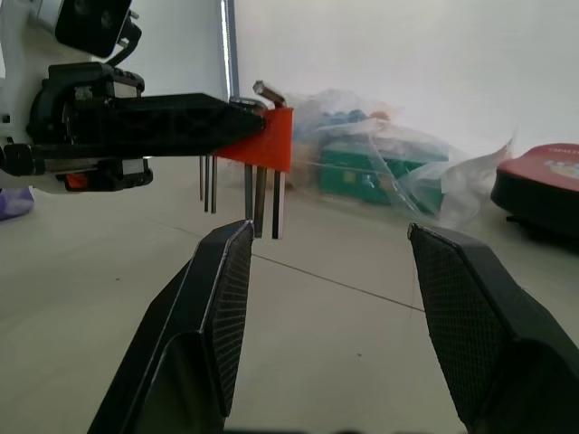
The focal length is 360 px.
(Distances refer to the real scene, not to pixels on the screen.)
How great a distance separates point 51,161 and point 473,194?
18.98 inches

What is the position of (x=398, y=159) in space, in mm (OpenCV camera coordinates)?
(164, -83, 518)

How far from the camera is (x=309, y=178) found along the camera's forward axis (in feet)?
1.931

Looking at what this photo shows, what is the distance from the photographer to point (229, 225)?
0.091 meters

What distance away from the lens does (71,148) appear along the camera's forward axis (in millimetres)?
163

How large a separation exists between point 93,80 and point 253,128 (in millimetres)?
80

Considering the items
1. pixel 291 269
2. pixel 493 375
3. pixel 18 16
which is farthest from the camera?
pixel 291 269

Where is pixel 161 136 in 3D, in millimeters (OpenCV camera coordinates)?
(-58, -38, 167)

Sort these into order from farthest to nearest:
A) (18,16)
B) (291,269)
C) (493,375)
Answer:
(291,269), (18,16), (493,375)

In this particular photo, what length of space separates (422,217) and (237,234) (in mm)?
460

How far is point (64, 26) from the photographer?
170 mm

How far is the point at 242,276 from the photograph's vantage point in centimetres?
8.4

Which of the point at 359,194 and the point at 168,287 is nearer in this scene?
the point at 168,287

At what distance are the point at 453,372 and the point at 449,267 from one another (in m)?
0.022

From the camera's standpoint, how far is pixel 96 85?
0.170 meters

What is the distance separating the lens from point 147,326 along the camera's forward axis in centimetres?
6.1

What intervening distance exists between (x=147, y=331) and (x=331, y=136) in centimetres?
54.6

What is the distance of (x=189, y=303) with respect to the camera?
0.064 m

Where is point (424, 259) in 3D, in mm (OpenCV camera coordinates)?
(36, 11, 92)

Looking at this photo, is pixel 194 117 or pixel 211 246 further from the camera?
pixel 194 117

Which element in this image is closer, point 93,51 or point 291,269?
point 93,51

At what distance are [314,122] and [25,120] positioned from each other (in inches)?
18.26

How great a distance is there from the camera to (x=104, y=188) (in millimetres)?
191
